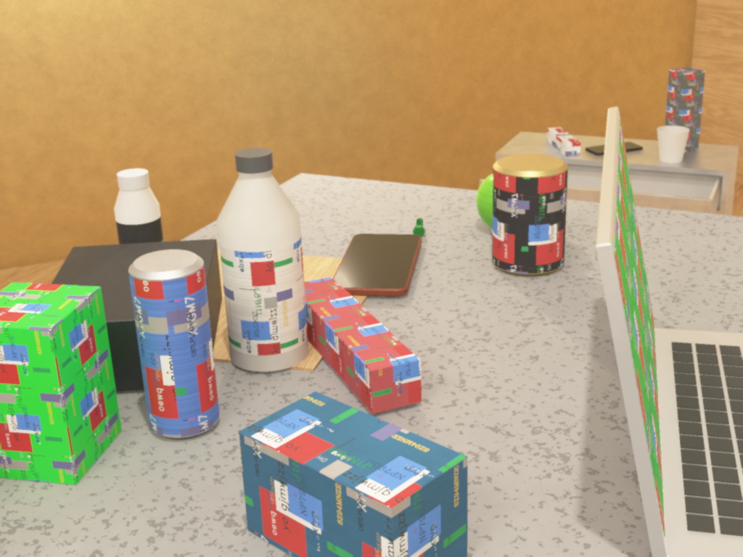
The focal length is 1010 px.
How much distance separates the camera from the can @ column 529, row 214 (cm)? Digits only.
99
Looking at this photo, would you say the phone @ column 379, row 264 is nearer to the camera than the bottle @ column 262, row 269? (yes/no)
No
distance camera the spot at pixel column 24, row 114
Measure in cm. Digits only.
357
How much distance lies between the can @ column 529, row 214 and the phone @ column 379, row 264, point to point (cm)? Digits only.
16
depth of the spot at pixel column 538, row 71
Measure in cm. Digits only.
427
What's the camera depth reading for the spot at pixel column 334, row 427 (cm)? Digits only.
62
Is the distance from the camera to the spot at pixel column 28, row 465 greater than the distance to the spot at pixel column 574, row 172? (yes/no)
No
